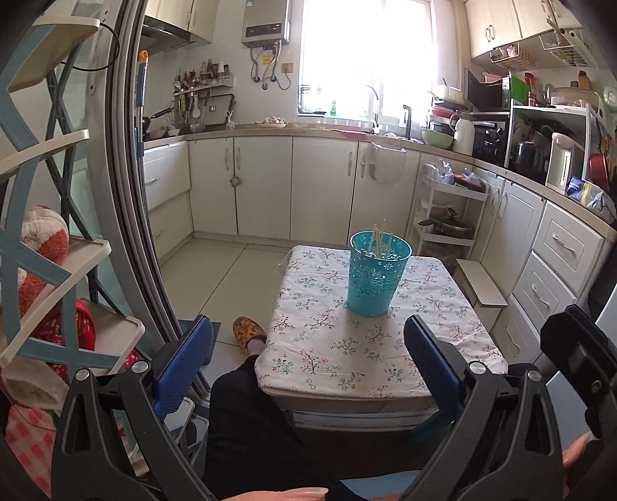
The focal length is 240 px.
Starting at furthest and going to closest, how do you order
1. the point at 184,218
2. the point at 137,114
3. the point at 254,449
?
the point at 184,218
the point at 137,114
the point at 254,449

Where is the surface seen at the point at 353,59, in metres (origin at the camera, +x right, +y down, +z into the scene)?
(0.371, -1.506, 1.402)

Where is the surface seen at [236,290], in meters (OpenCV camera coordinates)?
(-0.373, 0.209, 1.214)

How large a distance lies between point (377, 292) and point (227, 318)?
31.33 inches

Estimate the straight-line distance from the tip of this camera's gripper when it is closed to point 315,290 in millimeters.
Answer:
455

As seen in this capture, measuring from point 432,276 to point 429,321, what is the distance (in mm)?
208

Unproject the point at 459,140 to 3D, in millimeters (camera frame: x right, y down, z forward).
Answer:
(953, -686, 1143)

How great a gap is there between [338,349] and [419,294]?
29.5 cm

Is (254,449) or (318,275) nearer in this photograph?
(254,449)

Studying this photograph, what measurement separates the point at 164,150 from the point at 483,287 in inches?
70.69

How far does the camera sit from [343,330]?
467mm

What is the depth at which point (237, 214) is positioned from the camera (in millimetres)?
1522

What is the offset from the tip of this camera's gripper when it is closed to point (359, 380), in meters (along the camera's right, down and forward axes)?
(0.090, 0.188, 0.227)

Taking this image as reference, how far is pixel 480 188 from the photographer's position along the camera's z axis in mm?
974

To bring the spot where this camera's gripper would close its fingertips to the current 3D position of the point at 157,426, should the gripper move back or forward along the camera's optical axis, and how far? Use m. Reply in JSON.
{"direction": "back", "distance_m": 0.089}

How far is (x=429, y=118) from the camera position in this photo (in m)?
1.318

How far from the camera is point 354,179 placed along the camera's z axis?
1310 mm

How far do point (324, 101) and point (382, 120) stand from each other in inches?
19.06

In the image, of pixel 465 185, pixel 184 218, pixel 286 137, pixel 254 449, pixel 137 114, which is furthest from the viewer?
pixel 184 218

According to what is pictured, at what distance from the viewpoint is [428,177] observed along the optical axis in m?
1.078

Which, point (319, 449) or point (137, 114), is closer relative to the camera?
point (137, 114)

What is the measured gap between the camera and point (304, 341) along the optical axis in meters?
0.436

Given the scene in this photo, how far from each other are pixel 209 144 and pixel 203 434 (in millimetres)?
1493

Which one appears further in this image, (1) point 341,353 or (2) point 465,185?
(2) point 465,185

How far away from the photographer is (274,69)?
4.760 feet

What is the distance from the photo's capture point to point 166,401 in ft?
0.198

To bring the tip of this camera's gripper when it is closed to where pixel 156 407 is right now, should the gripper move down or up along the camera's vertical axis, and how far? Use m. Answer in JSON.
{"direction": "down", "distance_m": 0.016}
